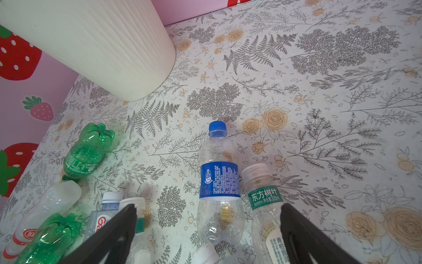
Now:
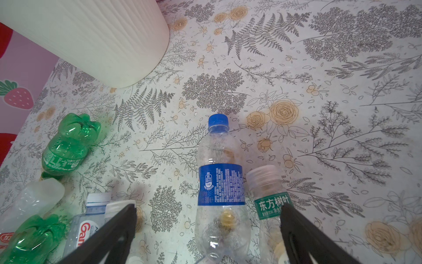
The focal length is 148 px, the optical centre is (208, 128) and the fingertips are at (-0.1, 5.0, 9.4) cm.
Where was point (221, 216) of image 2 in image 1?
[220, 211]
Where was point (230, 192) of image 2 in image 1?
[226, 185]
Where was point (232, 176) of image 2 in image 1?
[228, 172]
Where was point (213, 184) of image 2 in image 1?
[212, 179]
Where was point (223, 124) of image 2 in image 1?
[221, 129]
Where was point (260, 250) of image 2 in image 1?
[254, 240]
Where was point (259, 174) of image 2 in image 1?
[252, 170]
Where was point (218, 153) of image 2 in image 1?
[218, 156]
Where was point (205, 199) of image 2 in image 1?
[205, 192]
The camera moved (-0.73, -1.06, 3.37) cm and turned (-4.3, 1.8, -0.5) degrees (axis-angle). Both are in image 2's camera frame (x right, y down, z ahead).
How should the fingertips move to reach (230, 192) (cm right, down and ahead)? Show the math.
In image 1: (226, 185)
Lens distortion: small
Without the rotation = (226, 185) rotated by (4.3, -1.8, 0.5) degrees = (220, 173)
Disparity in y = 173 - 192 = -19 px
Pixels from centre = 173 - 128 = 45 px
Depth = (focal length × move down - pixels from centre × move ahead) / disparity = (148 × (-1.06) - 45 × 3.37) / (-19) = (-156.88 - 151.65) / (-19) = -308.53 / (-19) = 16.2 cm
Right of the camera ≈ 2.4 cm
Down from the camera ≈ 6.6 cm
Offset = (right, down, depth) - fingertips = (2.4, 6.6, 16.2) - (-0.1, 5.0, 9.4) = (2.5, 1.6, 6.8) cm
Is that point where the fingertips would close? no
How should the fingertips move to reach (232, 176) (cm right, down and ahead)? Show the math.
In image 1: (228, 172)
Lens distortion: small
Without the rotation = (228, 172) rotated by (4.3, -1.8, 0.5) degrees = (223, 160)
Disparity in y = 160 - 176 = -16 px
Pixels from centre = 160 - 128 = 32 px
Depth = (focal length × move down - pixels from centre × move ahead) / disparity = (148 × (-1.06) - 32 × 3.37) / (-16) = (-156.88 - 107.84) / (-16) = -264.72 / (-16) = 16.5 cm
Right of the camera ≈ 2.6 cm
Down from the camera ≈ 5.0 cm
Offset = (right, down, depth) - fingertips = (2.6, 5.0, 16.5) - (-0.1, 5.0, 9.4) = (2.7, 0.0, 7.1) cm
Is that point where the fingertips would close? no
